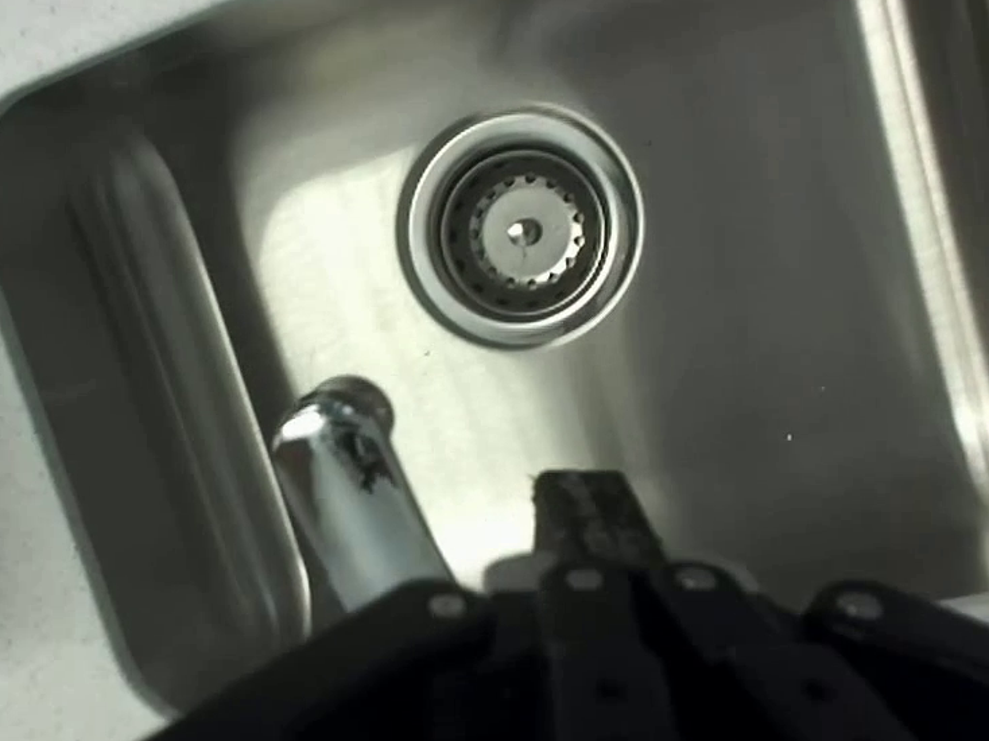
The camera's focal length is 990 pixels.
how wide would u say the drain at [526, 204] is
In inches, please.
4.7
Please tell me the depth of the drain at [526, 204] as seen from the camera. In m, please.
0.502
